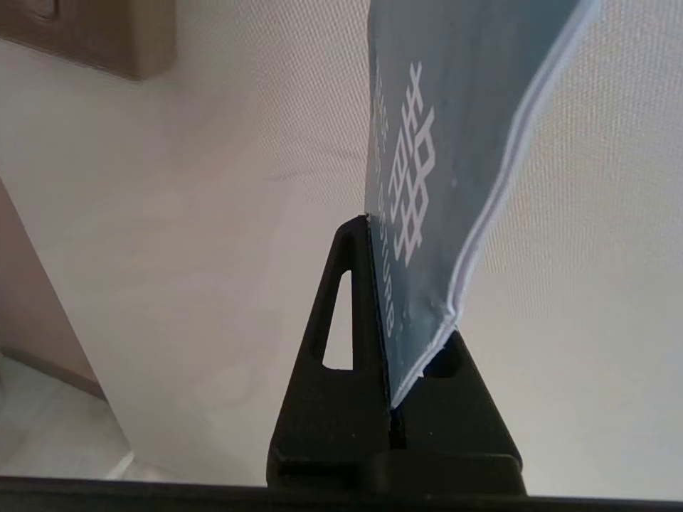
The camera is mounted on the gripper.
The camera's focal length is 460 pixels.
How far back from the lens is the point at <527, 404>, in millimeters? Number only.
337

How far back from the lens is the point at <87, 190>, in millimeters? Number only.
251

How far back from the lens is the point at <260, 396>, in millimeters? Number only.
440

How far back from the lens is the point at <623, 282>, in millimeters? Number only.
223

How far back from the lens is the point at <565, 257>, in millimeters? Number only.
218

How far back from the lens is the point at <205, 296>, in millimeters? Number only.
316

